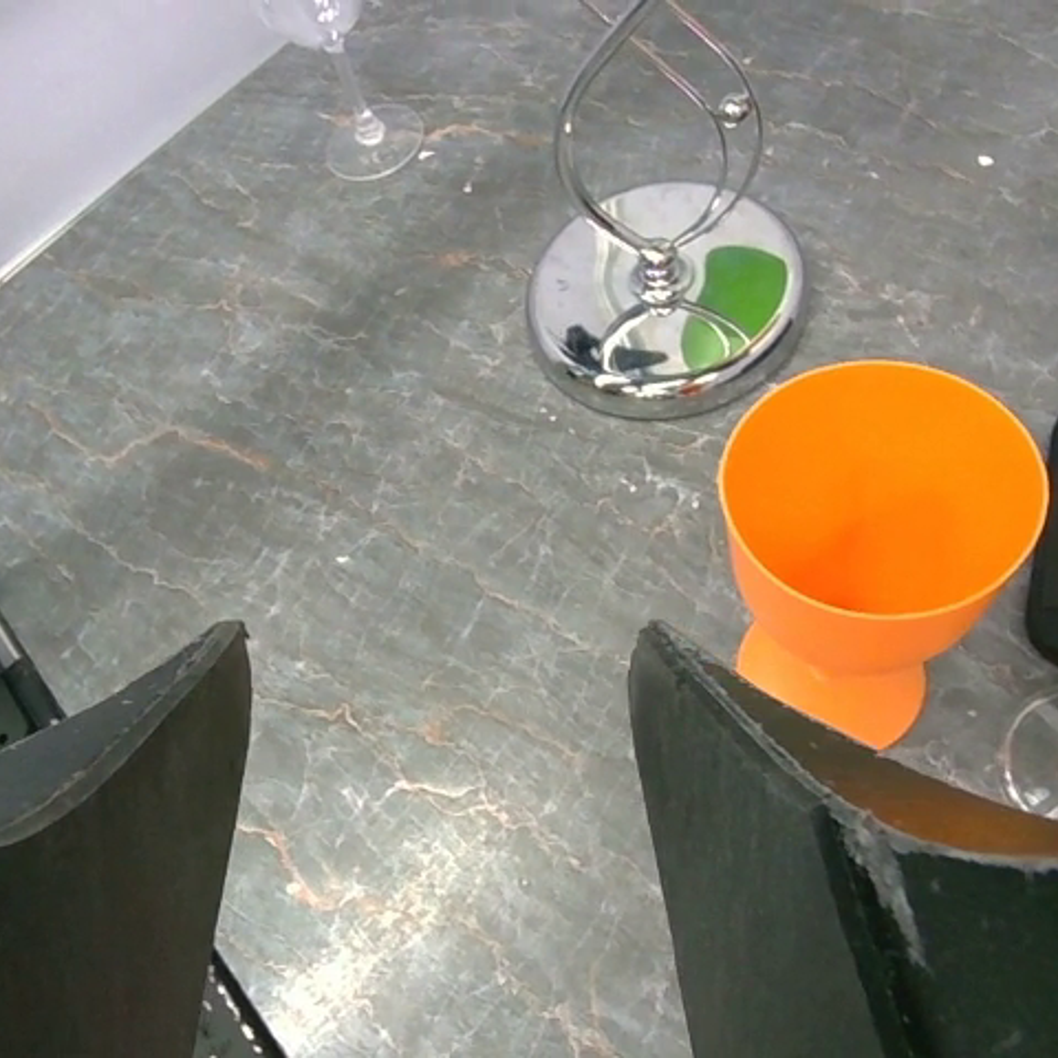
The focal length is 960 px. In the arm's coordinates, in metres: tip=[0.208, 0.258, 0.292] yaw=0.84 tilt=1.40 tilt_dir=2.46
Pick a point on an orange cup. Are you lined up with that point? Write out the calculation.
Orange cup: at (884, 490)
Spot straight below the gripper: (626, 898)
Error right in the picture ≈ 0.107 m
Error up in the picture ≈ 0.109 m
Picture right, in the arm's axes = (cos(yaw), sin(yaw)) = (cos(0.84), sin(0.84)) = (0.667, 0.745)
Picture up, in the arm's axes = (-sin(yaw), cos(yaw)) = (-0.745, 0.667)
Move = error right × picture right + error up × picture up = 0.107 × (0.667, 0.745) + 0.109 × (-0.745, 0.667) = (-0.010, 0.152) m
Target = tip + move = (0.208, 0.258) + (-0.010, 0.152) = (0.198, 0.410) m
Length of the move = √((-0.010)² + 0.152²) = 0.152 m
Lined up (within 0.02 m)? 0.152 ≥ 0.02, so no
